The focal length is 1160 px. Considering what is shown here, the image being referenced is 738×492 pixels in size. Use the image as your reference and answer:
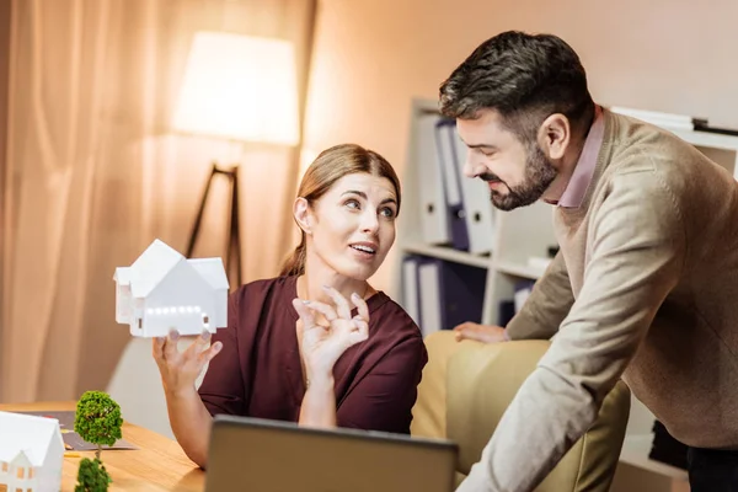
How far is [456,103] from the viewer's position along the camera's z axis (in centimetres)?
180

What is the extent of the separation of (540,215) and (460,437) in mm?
1004

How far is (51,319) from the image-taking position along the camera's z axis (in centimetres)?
387

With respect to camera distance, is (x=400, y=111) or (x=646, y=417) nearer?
(x=646, y=417)

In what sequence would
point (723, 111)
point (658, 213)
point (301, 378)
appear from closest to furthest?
1. point (658, 213)
2. point (301, 378)
3. point (723, 111)

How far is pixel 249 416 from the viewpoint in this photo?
2.21 m

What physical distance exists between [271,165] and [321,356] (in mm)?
2440

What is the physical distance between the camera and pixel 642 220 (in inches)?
63.7

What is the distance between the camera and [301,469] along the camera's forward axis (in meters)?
1.26

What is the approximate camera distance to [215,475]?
1273mm

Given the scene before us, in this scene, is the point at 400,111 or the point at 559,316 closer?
the point at 559,316

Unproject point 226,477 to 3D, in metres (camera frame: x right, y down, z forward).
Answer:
(-0.16, 0.25, 1.27)

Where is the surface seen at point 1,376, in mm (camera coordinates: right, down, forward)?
(-1215, 433, 3840)

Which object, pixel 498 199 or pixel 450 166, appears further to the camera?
pixel 450 166

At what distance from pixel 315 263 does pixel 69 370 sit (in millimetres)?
1987

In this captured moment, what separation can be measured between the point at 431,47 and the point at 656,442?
5.78 feet

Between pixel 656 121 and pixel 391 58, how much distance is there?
1614 mm

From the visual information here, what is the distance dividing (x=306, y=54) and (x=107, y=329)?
130cm

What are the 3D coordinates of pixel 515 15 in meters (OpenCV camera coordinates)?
(0.46, -0.72, 3.61)

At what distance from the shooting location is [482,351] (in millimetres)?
2324

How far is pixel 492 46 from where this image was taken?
1812 millimetres

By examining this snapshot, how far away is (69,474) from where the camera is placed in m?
1.93

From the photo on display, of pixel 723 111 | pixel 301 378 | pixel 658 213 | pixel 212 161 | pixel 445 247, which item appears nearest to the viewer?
pixel 658 213
